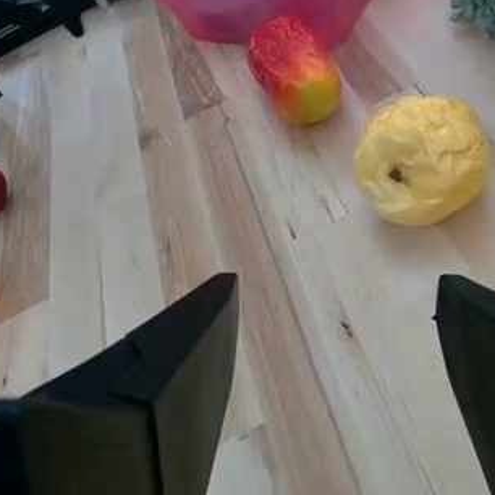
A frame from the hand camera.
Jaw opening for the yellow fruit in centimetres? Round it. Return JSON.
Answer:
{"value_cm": 7}
